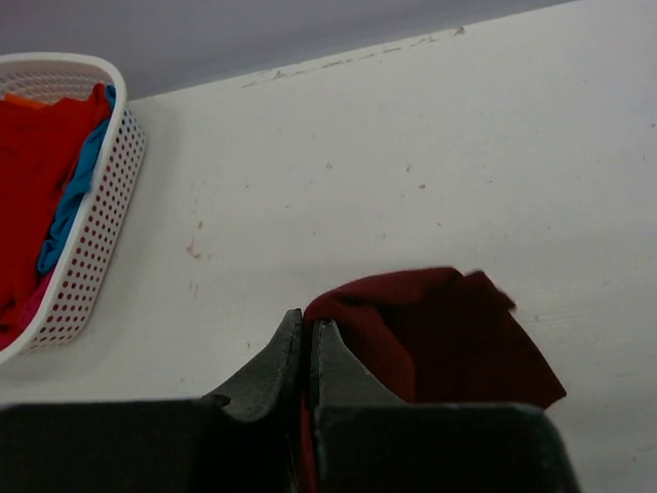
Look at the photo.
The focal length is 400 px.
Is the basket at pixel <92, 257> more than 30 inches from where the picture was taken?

No

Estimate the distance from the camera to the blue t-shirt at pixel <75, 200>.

15.3 inches

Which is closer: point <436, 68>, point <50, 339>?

Point <50, 339>

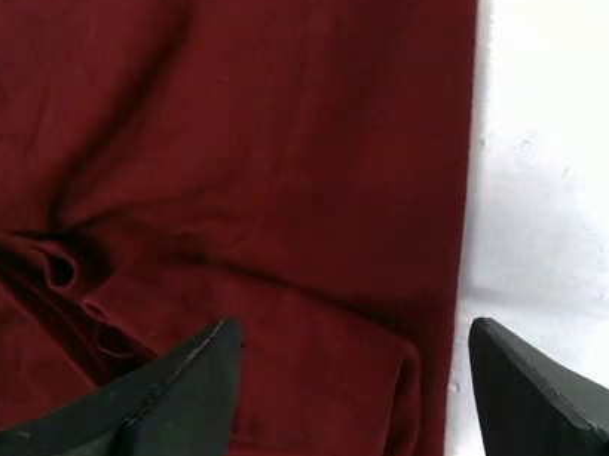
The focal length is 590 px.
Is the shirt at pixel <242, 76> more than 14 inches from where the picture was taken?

No

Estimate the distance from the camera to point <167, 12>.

7.6 inches

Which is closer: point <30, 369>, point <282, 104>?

Point <282, 104>

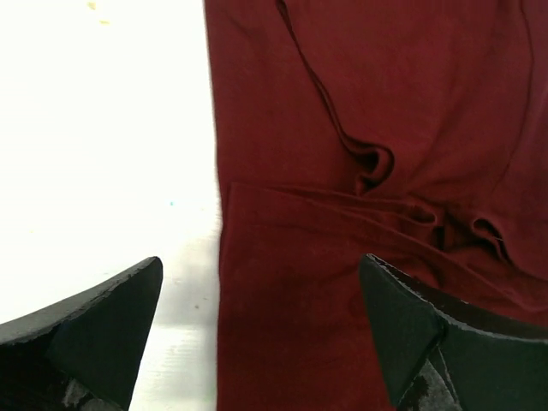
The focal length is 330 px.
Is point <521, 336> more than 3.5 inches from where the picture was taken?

No

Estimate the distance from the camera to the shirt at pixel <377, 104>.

8.5 inches

